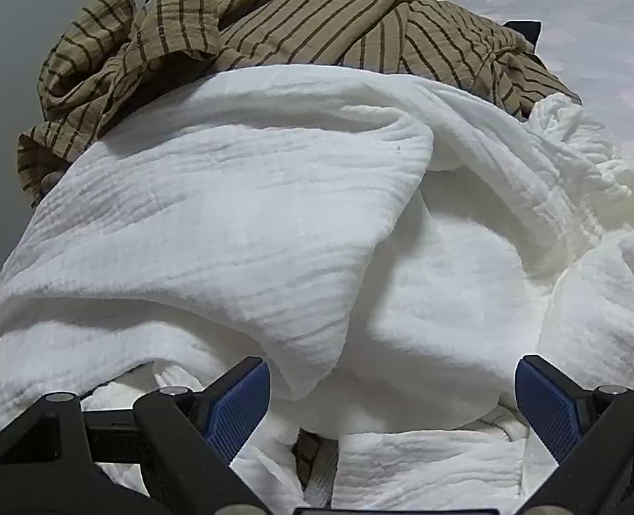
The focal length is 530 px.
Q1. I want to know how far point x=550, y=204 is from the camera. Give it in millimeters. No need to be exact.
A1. ~268mm

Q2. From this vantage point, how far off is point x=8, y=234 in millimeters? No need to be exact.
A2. ~1221mm

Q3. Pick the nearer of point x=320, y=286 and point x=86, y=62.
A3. Point x=320, y=286

